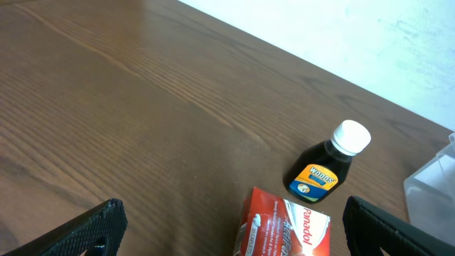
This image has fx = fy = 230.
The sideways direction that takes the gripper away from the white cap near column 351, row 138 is left.
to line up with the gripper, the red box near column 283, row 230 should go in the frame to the left.
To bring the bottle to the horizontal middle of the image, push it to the left.
